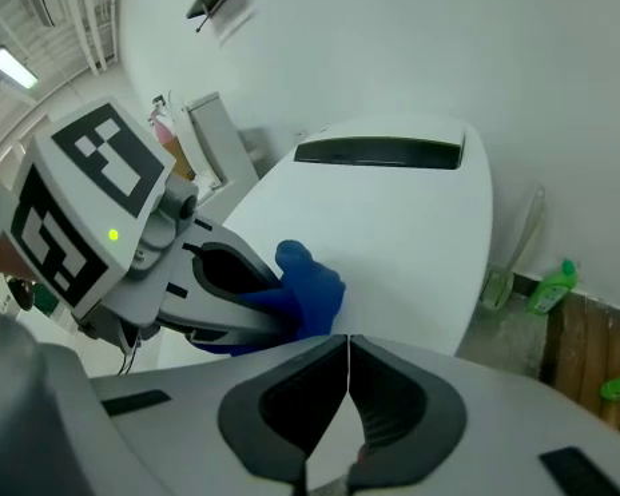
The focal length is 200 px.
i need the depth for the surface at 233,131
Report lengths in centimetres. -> 71
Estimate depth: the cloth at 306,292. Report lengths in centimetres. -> 14
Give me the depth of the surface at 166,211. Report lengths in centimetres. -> 12
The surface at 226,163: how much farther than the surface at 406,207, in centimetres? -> 54
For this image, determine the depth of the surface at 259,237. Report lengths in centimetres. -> 29
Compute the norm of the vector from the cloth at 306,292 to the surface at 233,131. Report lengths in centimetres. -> 80
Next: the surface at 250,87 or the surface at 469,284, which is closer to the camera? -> surface at 469,284
